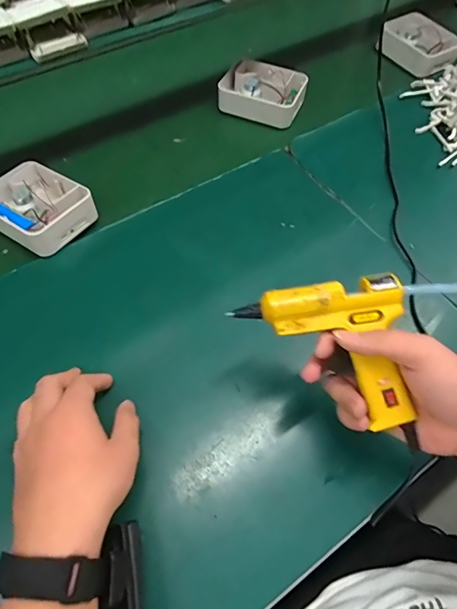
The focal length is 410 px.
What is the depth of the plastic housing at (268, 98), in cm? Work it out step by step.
Endpoints: (219, 80), (303, 103)
True span ≈ 14.2 cm
Span in the image = √((303 - 219)² + (103 - 80)²) = 87 px
Depth = focal length × true span / span in the image = 410 × 14.2 / 87 = 66.9 cm
